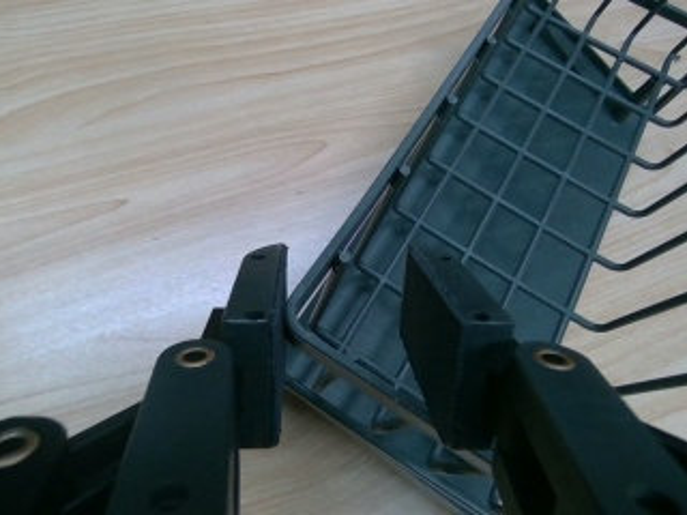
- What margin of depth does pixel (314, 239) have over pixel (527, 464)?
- Approx. 14.1 centimetres.
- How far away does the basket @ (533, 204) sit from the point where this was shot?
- Approx. 22.6 centimetres.
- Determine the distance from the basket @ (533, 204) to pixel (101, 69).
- Approx. 22.3 centimetres.
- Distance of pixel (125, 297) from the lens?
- Approx. 18.4 centimetres.
